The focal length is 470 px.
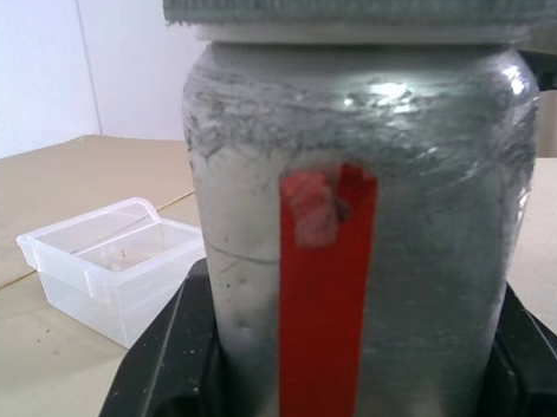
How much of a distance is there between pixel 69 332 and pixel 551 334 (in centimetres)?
25.5

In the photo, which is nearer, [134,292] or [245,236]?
[245,236]

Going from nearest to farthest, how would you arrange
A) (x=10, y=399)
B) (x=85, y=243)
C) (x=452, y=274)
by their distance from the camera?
(x=452, y=274), (x=10, y=399), (x=85, y=243)

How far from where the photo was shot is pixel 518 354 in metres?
0.061

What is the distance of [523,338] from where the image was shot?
64 mm

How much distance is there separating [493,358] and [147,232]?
30.1 centimetres

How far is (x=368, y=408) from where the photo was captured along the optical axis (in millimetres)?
59

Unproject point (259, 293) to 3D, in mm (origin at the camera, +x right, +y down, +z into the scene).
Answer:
(-2, 11, 58)

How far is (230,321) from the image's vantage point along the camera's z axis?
0.062m

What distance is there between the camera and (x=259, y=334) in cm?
6.0

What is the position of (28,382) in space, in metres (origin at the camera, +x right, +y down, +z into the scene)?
(-0.119, 0.083, 0.218)

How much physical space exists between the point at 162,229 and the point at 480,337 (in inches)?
11.91

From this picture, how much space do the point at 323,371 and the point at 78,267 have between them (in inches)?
8.39

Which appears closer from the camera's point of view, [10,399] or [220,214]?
[220,214]

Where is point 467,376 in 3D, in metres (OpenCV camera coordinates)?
(0.026, 0.023, 0.061)

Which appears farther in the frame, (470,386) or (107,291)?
(107,291)

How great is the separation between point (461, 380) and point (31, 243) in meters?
0.266

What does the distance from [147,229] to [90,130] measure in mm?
618

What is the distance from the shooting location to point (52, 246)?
0.286m

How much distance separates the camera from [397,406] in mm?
59

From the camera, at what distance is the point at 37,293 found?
0.307 m

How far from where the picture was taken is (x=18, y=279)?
32.8 centimetres

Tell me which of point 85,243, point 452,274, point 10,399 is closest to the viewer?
point 452,274
